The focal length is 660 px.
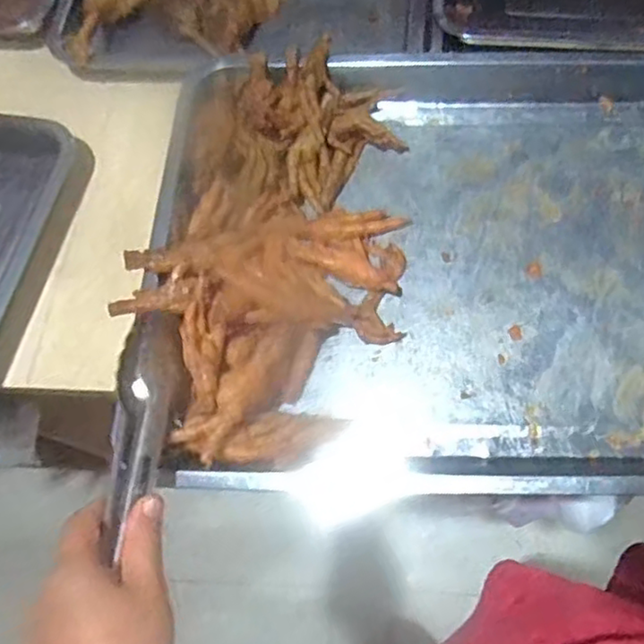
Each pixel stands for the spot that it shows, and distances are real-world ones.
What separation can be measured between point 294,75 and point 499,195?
216mm

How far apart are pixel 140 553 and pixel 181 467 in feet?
0.297

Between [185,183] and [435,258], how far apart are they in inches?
8.88

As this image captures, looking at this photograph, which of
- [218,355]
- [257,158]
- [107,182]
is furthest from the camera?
[107,182]

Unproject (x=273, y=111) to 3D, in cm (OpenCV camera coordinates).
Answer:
(-3.9, -18.6, 58.2)

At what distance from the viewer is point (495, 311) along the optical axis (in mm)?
542

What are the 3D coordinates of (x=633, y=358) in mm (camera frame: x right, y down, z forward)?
(257, 30, 506)

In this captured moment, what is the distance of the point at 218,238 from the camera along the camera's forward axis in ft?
1.856

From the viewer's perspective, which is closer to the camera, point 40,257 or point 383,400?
point 383,400

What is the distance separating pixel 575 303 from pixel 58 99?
21.51 inches

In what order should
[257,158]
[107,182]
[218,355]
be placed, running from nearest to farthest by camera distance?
[218,355] < [257,158] < [107,182]

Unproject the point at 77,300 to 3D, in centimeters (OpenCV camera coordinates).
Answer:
(-20.6, -2.2, 61.9)

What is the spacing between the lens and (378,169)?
60.4 cm

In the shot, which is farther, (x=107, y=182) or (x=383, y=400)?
(x=107, y=182)

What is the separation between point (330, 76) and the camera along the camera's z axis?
616 mm

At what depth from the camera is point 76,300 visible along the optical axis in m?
0.619

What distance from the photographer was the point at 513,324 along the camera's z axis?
0.534 metres

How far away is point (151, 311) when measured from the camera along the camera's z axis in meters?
0.527

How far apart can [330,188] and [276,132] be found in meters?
0.067

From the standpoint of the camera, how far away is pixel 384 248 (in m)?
0.569

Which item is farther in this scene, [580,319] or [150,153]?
[150,153]

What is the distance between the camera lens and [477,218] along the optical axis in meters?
0.576

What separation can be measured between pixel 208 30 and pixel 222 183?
19.3 cm
